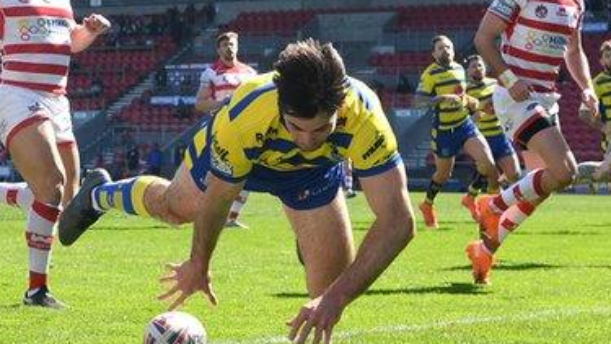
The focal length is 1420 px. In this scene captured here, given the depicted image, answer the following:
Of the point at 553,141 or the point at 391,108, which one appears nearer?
the point at 553,141

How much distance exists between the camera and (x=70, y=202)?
8.40 m

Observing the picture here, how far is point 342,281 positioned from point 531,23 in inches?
235

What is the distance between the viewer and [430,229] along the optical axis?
60.8ft

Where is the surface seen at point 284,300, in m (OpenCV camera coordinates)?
(-0.14, 0.83, 9.19)

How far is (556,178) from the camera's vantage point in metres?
10.5

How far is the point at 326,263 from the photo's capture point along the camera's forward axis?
6833mm

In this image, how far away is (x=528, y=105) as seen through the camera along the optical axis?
35.3ft

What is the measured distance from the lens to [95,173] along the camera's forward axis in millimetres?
8420

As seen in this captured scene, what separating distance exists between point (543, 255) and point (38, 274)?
21.1ft

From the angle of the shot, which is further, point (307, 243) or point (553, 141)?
point (553, 141)

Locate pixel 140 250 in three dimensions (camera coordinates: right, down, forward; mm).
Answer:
(-1638, 779, 14154)

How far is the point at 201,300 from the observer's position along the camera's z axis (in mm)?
8893

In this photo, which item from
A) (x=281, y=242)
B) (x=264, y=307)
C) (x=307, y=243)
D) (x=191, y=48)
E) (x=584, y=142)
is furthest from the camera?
(x=191, y=48)

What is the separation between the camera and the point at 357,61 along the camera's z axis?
44480mm

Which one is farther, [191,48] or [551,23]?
[191,48]

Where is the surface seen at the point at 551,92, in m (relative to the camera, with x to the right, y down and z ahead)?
(1.91, -0.62, 11.13)

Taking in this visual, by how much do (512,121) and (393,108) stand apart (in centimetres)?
3016

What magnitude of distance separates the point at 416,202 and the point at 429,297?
18963mm

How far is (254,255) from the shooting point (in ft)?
44.1

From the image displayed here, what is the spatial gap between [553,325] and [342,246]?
62.8 inches

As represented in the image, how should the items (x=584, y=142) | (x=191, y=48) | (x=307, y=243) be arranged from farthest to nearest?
(x=191, y=48)
(x=584, y=142)
(x=307, y=243)

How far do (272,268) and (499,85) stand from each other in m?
2.41
